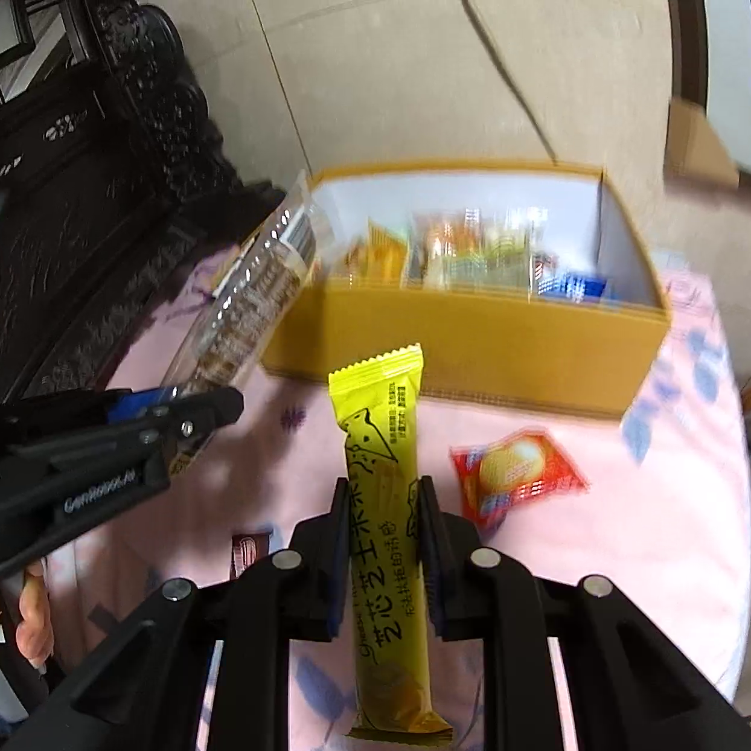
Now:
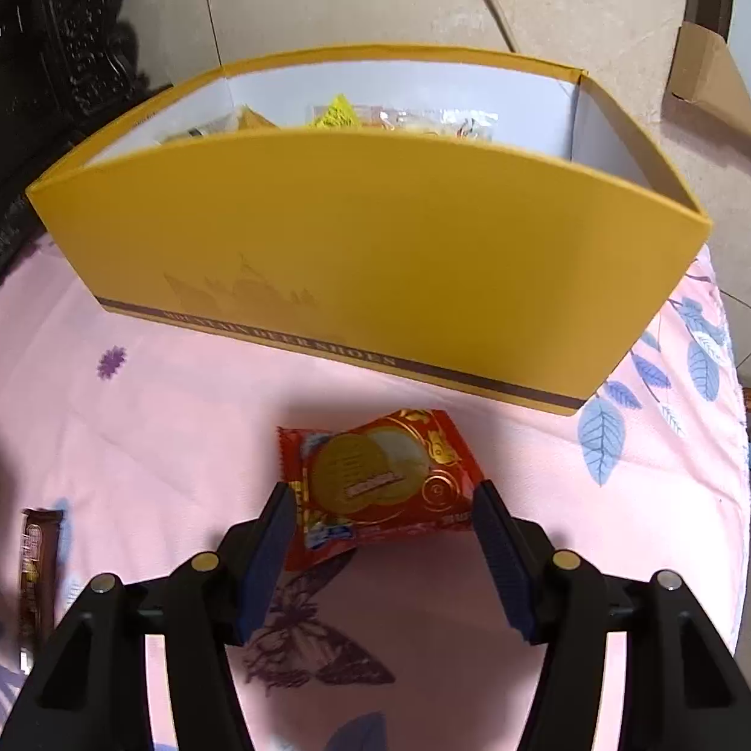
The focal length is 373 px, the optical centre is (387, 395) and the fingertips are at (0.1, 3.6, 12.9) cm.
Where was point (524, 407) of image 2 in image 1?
[586, 420]
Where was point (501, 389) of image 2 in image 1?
[570, 410]
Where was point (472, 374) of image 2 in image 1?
[547, 402]
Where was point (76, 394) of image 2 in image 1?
[265, 444]
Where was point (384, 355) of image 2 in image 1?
[485, 395]
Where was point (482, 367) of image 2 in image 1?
[552, 398]
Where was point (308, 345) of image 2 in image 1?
[436, 395]
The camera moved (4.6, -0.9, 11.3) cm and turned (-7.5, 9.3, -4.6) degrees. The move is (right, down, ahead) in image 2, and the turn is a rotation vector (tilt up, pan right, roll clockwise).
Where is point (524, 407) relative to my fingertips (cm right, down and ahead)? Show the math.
Match in image 1: (586, 420)
Lens distortion: too large to triangulate
Depth ≈ 16.7 cm
Right of the camera ≈ 6.5 cm
Down from the camera ≈ 0.6 cm
Offset = (right, down, depth) − fingertips = (6.5, 0.6, 16.7) − (0.1, 3.6, 12.9) = (6.4, -3.0, 3.8) cm
Between the fingers? no
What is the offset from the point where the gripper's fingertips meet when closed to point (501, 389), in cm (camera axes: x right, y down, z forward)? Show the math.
Match in image 1: (570, 410)
Lens distortion: too large to triangulate
Depth ≈ 15.8 cm
Right of the camera ≈ 5.0 cm
Down from the camera ≈ -0.3 cm
Offset = (right, down, depth) − fingertips = (5.0, -0.3, 15.8) − (0.1, 3.6, 12.9) = (4.9, -3.9, 2.9) cm
Between the fingers? no
